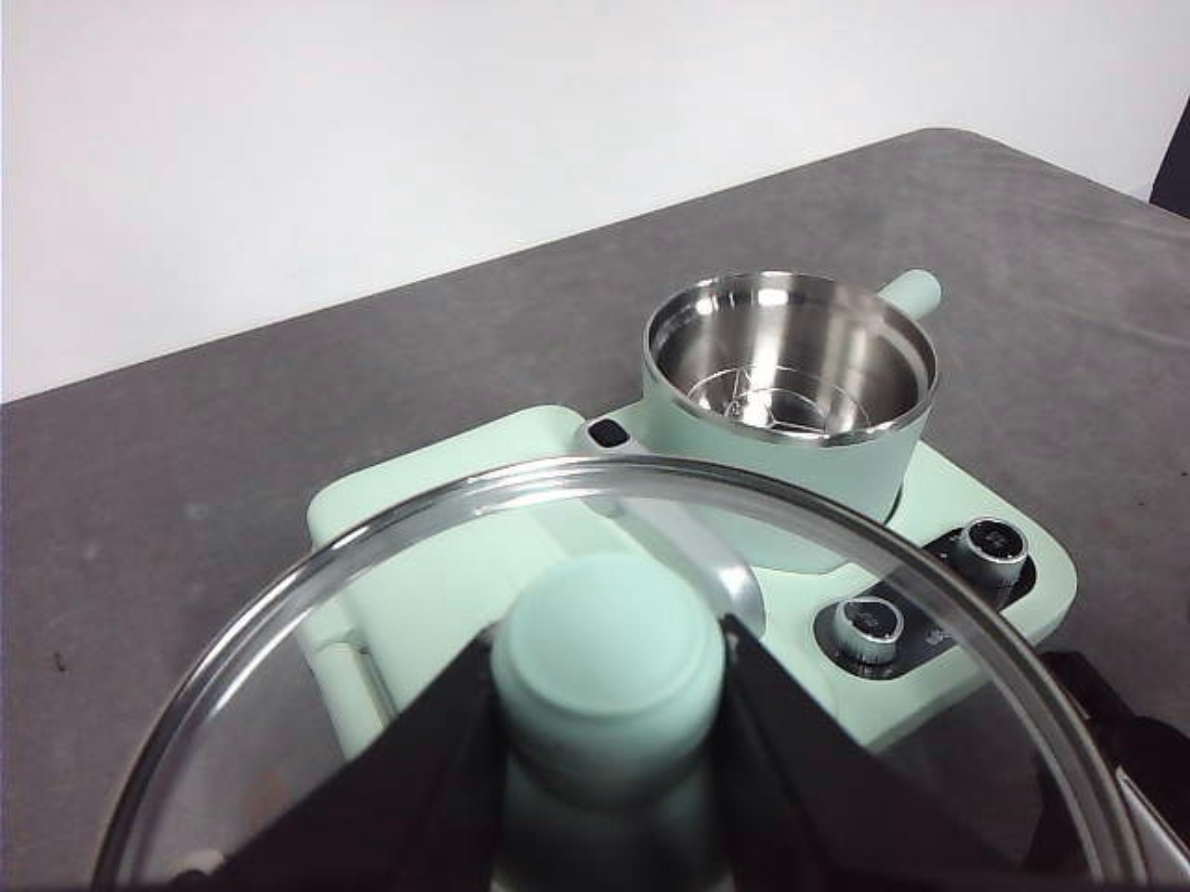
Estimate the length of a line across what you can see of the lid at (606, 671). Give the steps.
Physical size ≈ 15.5 cm
Edges: (192, 671), (1044, 671)
Size in pixels = 1044 − 192 = 852 px
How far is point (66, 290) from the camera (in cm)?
62.9
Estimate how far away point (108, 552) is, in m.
0.535
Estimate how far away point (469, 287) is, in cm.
77.9
